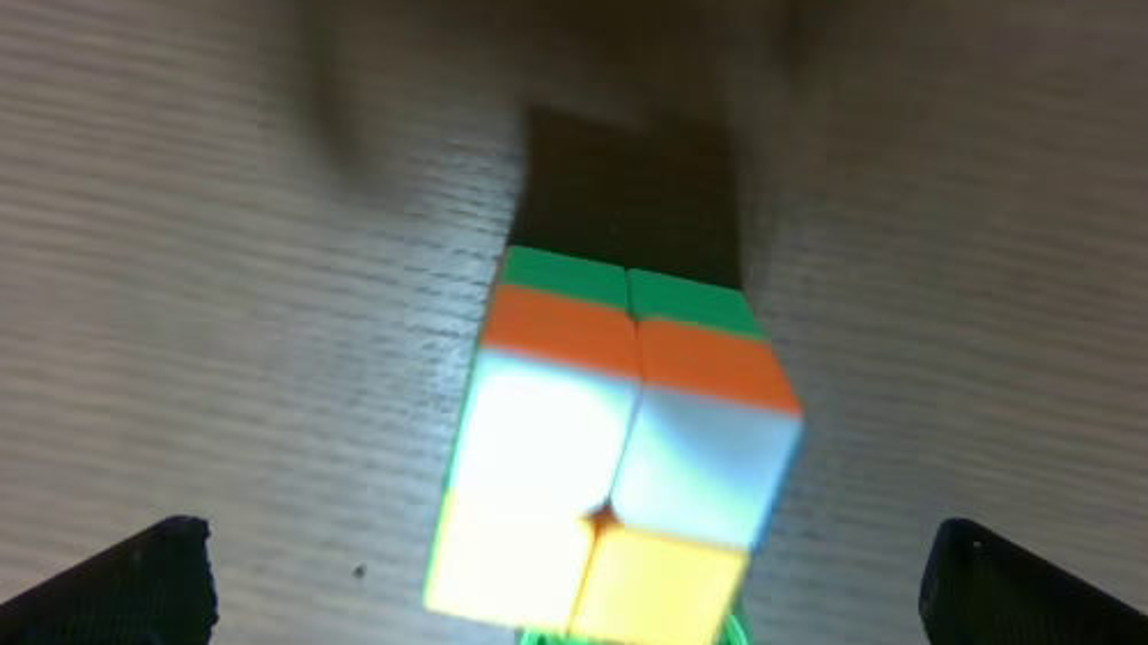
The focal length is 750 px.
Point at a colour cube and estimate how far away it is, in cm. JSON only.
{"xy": [630, 421], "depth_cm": 10.8}
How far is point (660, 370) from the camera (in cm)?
11.0
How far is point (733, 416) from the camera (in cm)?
10.7
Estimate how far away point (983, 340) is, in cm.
15.6
